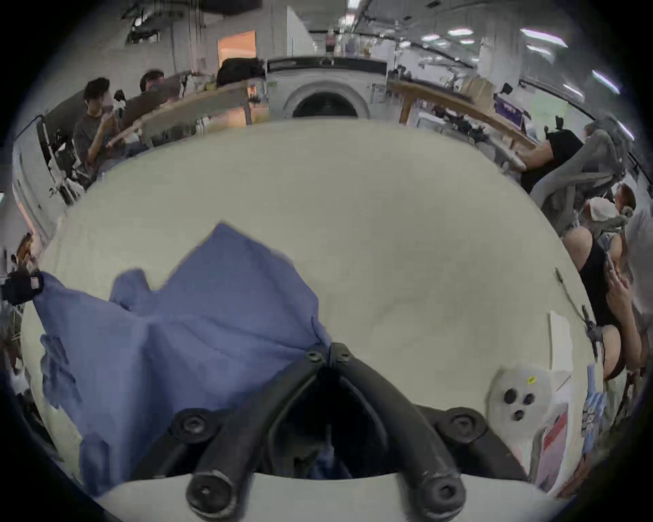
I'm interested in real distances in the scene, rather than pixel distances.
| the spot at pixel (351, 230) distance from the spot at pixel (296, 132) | 42.0 centimeters |
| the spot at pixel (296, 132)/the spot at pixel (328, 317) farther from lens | the spot at pixel (296, 132) |
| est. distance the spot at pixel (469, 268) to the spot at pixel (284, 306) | 20.5 centimeters |
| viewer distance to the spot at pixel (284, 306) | 13.7 centimeters |
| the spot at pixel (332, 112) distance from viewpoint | 81.6 centimeters |
